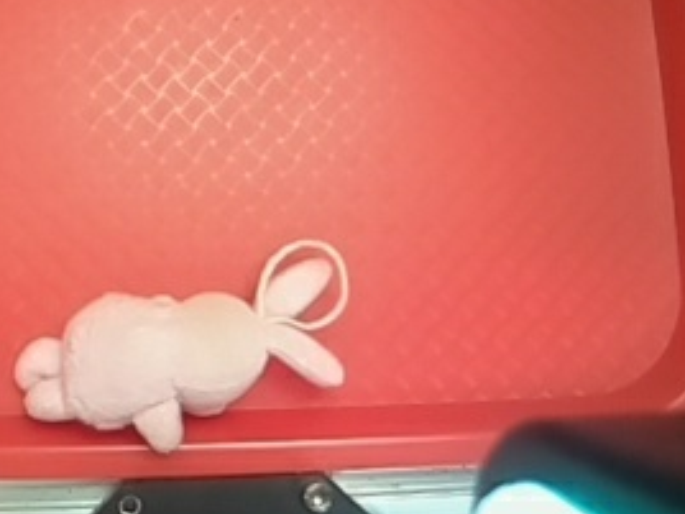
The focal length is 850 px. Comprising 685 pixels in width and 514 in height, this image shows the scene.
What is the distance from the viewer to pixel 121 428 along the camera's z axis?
251 millimetres

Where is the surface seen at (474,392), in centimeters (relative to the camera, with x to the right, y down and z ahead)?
(4.3, 4.4, 29.4)

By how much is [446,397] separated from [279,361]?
0.058 m

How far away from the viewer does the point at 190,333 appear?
243 millimetres

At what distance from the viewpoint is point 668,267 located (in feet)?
1.028

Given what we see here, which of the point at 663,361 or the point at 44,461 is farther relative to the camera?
the point at 663,361

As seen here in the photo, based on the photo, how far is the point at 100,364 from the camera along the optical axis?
236 millimetres

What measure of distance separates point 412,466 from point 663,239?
120 mm

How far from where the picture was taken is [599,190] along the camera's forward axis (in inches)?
12.15

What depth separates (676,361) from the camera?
12.14 inches

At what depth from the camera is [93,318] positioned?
240 millimetres

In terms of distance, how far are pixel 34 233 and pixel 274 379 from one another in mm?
90

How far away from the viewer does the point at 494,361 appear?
0.971 feet

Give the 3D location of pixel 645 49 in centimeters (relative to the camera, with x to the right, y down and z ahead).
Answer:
(10.7, -7.3, 31.5)

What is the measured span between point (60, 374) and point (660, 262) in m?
0.206

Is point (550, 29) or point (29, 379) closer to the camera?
point (29, 379)

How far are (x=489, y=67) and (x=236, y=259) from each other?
11.0cm

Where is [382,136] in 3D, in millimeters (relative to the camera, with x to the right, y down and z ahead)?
(14, -40, 291)

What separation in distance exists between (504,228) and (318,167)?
6.7 centimetres

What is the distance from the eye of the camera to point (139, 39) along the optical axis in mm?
272

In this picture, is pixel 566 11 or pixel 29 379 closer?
pixel 29 379
